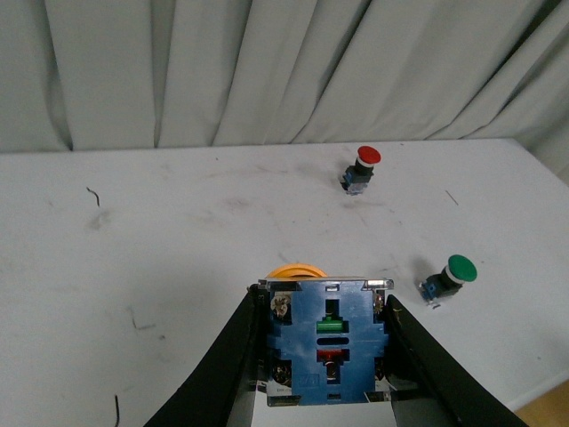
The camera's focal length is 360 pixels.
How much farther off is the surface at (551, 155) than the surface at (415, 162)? Approximately 15.4 cm.
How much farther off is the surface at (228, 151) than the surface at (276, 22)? Approximately 17.2 cm.
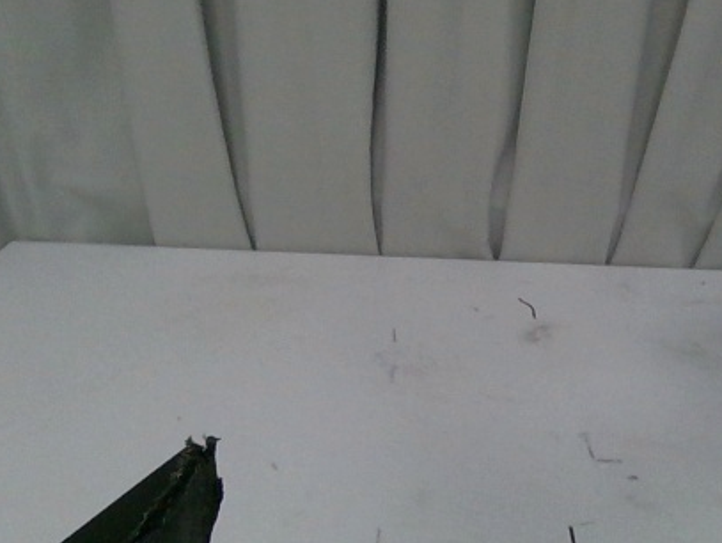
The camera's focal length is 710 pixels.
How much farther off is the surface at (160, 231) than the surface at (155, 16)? Approximately 13.2 cm.
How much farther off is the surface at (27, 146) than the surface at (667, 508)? Approximately 26.1 cm.
